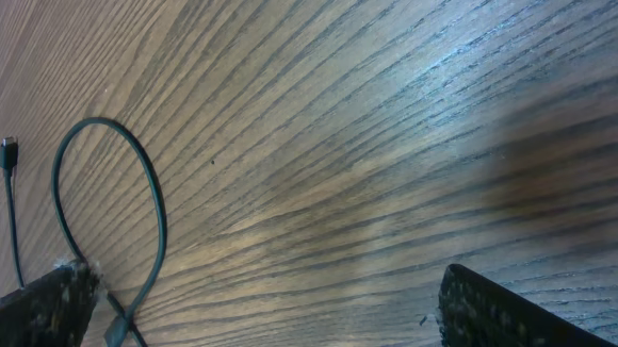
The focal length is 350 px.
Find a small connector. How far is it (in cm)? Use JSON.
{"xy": [7, 148], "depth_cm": 30.6}
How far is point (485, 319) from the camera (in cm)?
7.6
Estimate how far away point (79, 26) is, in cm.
23.0
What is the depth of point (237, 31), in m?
0.161
